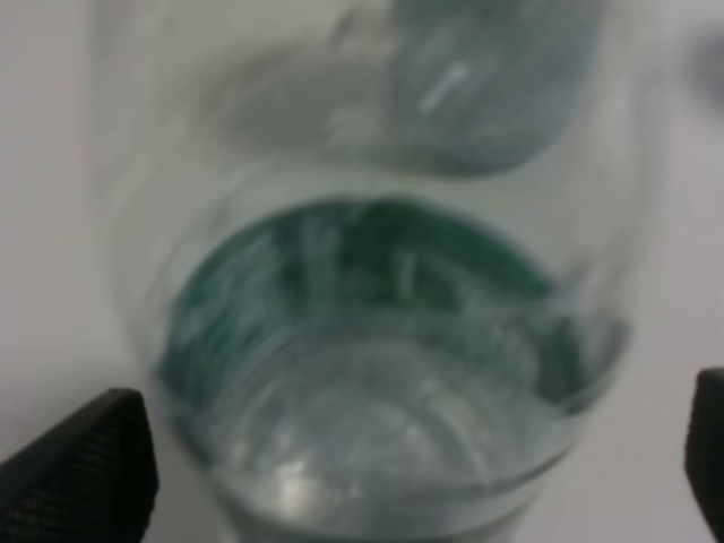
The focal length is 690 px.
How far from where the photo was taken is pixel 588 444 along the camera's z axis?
6.16 inches

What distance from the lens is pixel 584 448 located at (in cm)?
15.6

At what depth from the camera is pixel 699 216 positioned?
218 mm

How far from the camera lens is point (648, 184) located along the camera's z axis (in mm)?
229

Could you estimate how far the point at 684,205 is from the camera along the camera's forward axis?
0.729 feet

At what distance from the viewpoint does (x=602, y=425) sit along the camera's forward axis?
16.0cm

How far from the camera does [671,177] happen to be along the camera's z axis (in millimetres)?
232

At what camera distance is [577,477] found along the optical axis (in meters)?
0.150

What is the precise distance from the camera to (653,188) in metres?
0.228
